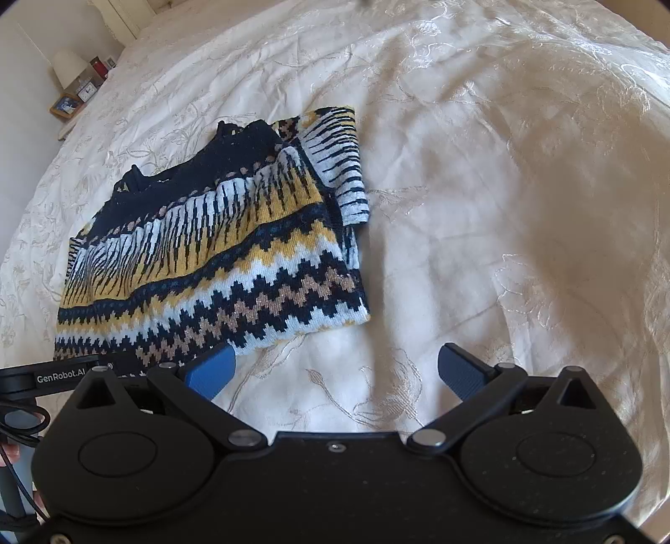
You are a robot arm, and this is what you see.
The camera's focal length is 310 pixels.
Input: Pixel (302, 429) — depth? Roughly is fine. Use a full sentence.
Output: Pixel (302, 429) appears at a camera distance of 19 cm.
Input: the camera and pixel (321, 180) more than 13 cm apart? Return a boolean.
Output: true
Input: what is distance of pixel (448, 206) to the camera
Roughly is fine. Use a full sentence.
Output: Along the camera's viewing axis, pixel (448, 206) is 22 cm out.
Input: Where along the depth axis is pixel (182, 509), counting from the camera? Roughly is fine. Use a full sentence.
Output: In camera coordinates, pixel (182, 509) has a depth of 3 cm.
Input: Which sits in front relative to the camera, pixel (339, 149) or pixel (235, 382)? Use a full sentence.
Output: Comparing pixel (339, 149) with pixel (235, 382), the nearer to the camera is pixel (235, 382).
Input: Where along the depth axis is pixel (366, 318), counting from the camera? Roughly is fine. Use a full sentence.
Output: The range from the camera to pixel (366, 318) is 20 cm.
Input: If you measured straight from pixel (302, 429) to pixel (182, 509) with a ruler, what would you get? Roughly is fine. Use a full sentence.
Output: The straight-line distance between pixel (302, 429) and pixel (182, 509) is 17 cm.
